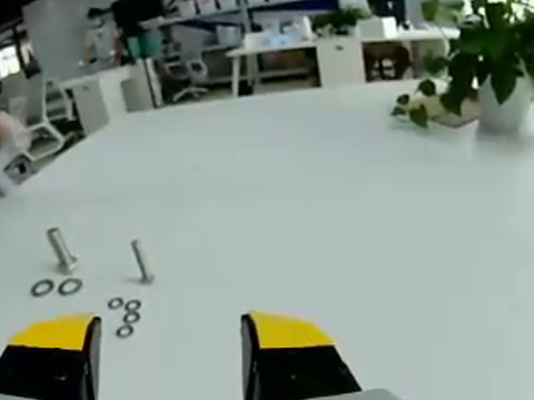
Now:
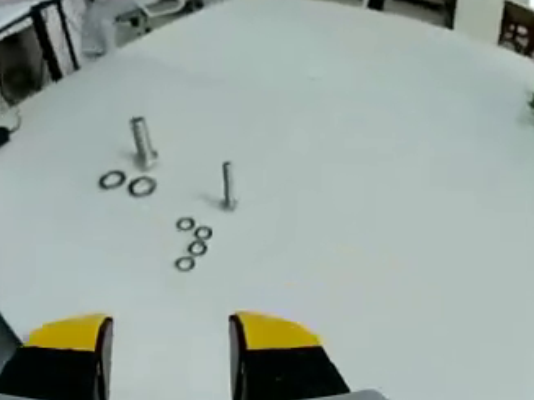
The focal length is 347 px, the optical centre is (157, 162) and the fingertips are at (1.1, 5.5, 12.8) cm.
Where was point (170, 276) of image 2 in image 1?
[115, 344]
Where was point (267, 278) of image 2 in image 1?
[197, 322]
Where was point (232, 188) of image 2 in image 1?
[146, 264]
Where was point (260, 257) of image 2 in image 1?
[186, 309]
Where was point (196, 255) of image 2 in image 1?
[132, 322]
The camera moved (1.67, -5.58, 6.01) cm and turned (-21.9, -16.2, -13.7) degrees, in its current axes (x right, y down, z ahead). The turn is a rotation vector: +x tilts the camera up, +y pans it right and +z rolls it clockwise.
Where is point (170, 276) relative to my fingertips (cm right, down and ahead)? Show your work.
In image 1: (115, 344)
Lens distortion: too large to triangulate
Estimated depth ≈ 31.2 cm
Right of the camera ≈ 1.2 cm
Down from the camera ≈ 10.6 cm
From the fingertips = (right, down, depth) − fingertips = (1.2, 10.6, 31.2) − (1.1, 5.5, 12.8) = (0.1, 5.1, 18.4) cm
Between the fingers? no
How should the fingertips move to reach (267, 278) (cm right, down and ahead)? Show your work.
In image 1: (197, 322)
Lens distortion: noticeable, but triangulation still works here
Corrected for the turn = (197, 322) rotated by (21.9, 16.2, 13.7) degrees = (270, 201)
Parallax in y = 201 − 278 = -77 px
Pixels from centre = 201 − 162 = 39 px
Depth = (focal length × move down − pixels from centre × move ahead) / parallax = (347 × (-5.58) − 39 × 6.01) / (-77) = (-1936.26 − 234.39) / (-77) = -2170.65 / (-77) = 28.2 cm
Right of the camera ≈ 9.6 cm
Down from the camera ≈ 10.1 cm
From the fingertips = (right, down, depth) − fingertips = (9.6, 10.1, 28.2) − (1.1, 5.5, 12.8) = (8.5, 4.6, 15.4) cm
Between the fingers? no
